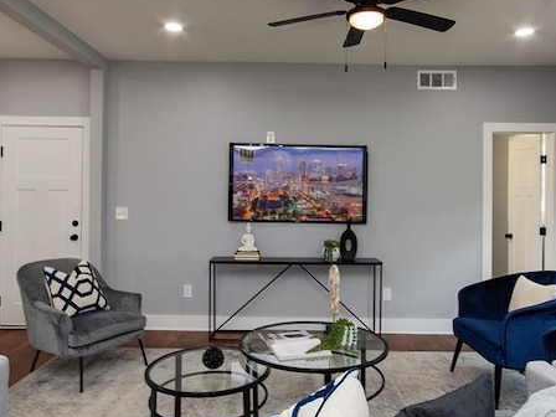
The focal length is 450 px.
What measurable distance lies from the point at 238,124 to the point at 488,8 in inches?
89.2

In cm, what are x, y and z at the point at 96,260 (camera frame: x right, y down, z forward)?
(-173, 49, 423)

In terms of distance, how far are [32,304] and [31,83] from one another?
2.45 m

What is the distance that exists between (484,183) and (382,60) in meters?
1.54

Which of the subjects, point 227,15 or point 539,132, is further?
point 539,132

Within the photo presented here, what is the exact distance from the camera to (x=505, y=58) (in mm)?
4343

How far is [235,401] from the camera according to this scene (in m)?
2.73

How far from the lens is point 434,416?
104cm

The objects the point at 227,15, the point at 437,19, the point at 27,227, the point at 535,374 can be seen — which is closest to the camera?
the point at 535,374

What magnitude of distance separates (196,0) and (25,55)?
2.19 m

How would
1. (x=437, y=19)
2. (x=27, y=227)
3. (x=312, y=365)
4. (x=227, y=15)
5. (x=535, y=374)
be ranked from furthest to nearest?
(x=27, y=227) → (x=227, y=15) → (x=437, y=19) → (x=312, y=365) → (x=535, y=374)

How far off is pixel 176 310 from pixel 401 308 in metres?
2.22

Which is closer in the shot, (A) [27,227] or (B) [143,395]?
(B) [143,395]

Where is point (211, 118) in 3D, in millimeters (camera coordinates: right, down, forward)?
(-656, -877, 4475)

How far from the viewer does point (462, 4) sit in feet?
10.4

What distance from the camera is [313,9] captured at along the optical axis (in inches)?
128

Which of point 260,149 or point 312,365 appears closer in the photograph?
point 312,365

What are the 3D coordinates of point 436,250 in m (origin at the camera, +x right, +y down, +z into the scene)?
(1.55, 0.41, 4.53)

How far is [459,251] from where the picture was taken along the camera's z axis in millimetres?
4535

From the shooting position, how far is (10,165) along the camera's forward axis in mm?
4374

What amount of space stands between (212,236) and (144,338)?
3.78ft

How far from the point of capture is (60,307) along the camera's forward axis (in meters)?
3.09

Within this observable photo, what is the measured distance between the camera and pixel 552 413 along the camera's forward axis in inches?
36.9
